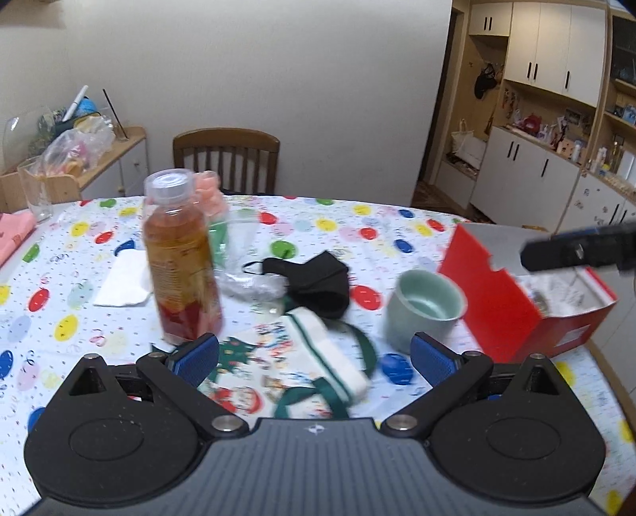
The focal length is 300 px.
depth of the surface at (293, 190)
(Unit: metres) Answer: ~1.326 m
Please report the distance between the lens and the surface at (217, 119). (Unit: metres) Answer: ~1.058 m
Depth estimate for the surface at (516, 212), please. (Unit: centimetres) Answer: ~195.5 cm
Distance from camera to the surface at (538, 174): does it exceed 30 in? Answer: yes
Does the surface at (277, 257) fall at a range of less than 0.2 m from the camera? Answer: no
